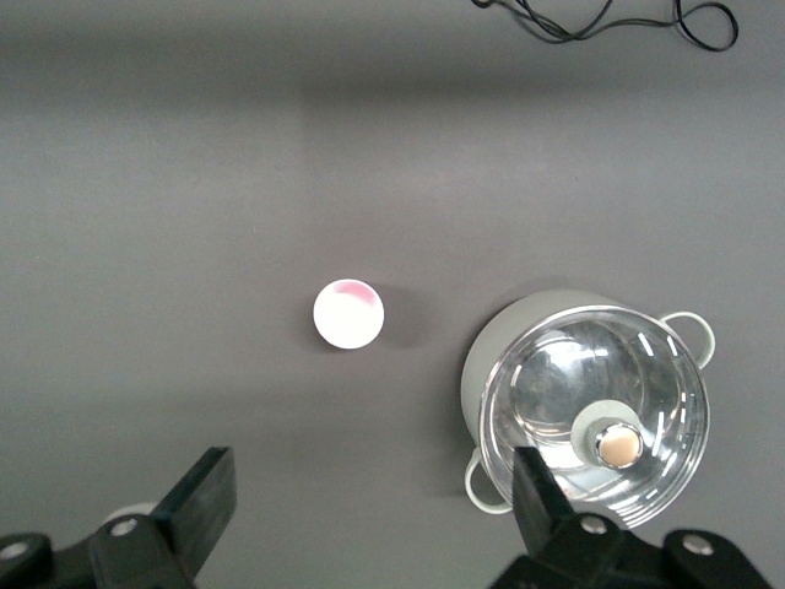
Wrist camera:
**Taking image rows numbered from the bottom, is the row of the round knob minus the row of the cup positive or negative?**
negative

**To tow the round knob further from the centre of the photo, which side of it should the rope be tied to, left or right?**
right

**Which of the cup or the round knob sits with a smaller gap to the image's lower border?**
the round knob

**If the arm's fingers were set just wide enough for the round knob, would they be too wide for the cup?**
no

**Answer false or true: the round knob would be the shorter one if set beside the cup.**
true

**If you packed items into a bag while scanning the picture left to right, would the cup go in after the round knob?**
no

